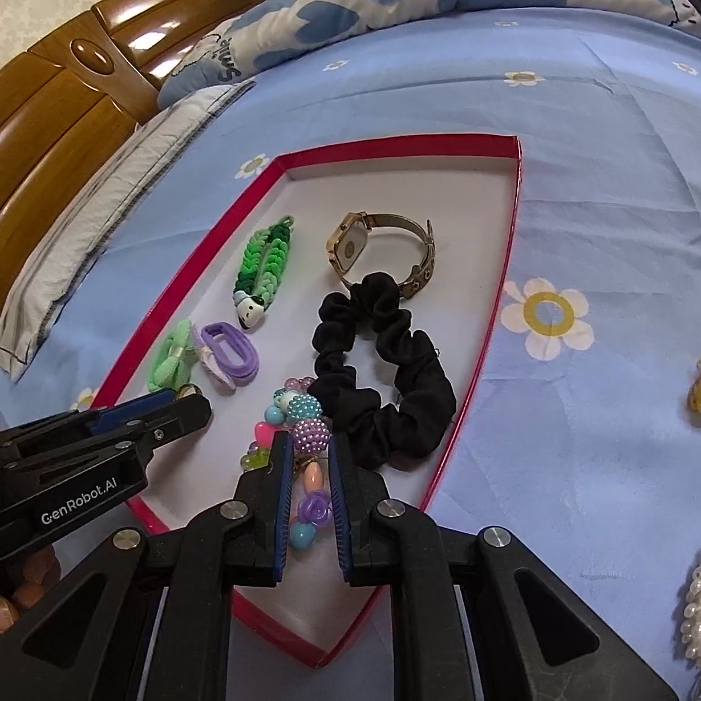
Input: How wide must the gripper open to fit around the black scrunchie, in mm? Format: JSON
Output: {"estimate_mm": 51}
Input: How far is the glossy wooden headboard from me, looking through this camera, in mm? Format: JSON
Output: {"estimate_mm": 626}
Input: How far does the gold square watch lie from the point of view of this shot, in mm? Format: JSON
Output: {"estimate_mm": 195}
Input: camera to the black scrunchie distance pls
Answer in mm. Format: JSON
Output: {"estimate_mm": 120}
